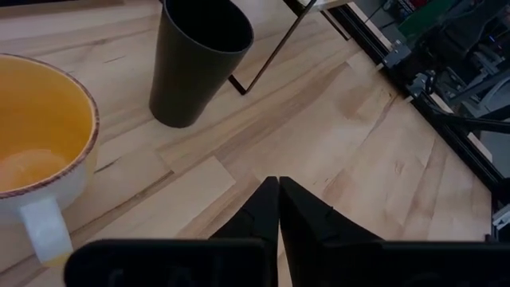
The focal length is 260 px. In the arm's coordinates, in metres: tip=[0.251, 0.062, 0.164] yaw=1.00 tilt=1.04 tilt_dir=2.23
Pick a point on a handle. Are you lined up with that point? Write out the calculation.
Handle: at (41, 215)
Spot straight below the gripper: (177, 259)
Gap right in the picture ≈ -0.093 m
Gap up in the picture ≈ -0.001 m
Picture right, in the arm's axes = (cos(yaw), sin(yaw)) = (cos(1.00), sin(1.00)) = (0.540, 0.841)
Picture up, in the arm's axes = (-sin(yaw), cos(yaw)) = (-0.841, 0.540)
Move = gap right × picture right + gap up × picture up = -0.093 × (0.540, 0.841) + (-0.001) × (-0.841, 0.540) = (-0.049, -0.079) m
Target = tip + move = (0.251, 0.062) + (-0.049, -0.079) = (0.202, -0.017) m
Distance to move = √((-0.049)² + (-0.079)²) = 0.093 m
Lined up (within 0.02 m)? 0.093 ≥ 0.02, so no
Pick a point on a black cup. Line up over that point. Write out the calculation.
Black cup: at (205, 31)
Spot straight below the gripper: (177, 259)
Gap right in the picture ≈ -0.031 m (measured in the arm's xy plane; from this camera angle, the point appears right of the landing spot)
Gap up in the picture ≈ 0.186 m
Picture right, in the arm's axes = (cos(yaw), sin(yaw)) = (cos(1.00), sin(1.00)) = (0.540, 0.841)
Picture up, in the arm's axes = (-sin(yaw), cos(yaw)) = (-0.841, 0.540)
Move = gap right × picture right + gap up × picture up = -0.031 × (0.540, 0.841) + 0.186 × (-0.841, 0.540) = (-0.173, 0.074) m
Target = tip + move = (0.251, 0.062) + (-0.173, 0.074) = (0.078, 0.136) m
Distance to move = √((-0.173)² + 0.074²) = 0.188 m
Lined up before moving (within 0.02 m)? 0.188 ≥ 0.02, so no
